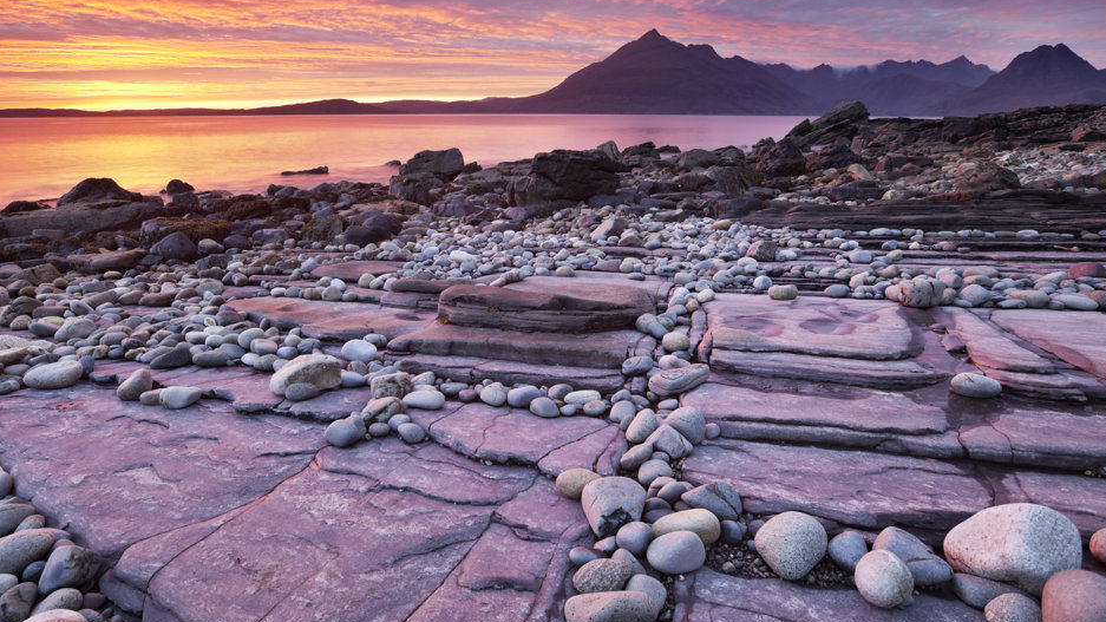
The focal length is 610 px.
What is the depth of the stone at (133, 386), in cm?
281.2
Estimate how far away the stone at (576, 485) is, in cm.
196.3
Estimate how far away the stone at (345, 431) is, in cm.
233.0
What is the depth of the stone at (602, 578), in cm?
157.5
